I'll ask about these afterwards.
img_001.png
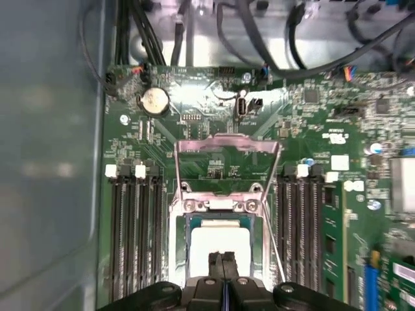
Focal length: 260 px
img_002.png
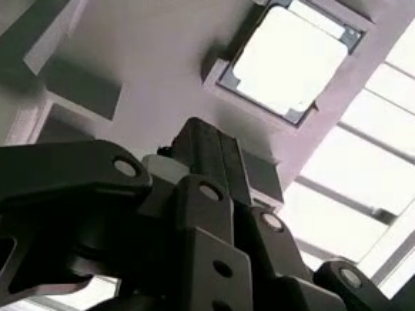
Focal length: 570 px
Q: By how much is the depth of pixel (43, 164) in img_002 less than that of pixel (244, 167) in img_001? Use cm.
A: 9.8 cm
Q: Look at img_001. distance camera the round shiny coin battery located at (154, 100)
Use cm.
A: about 19.5 cm
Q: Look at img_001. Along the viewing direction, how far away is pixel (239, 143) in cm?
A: about 19.8 cm
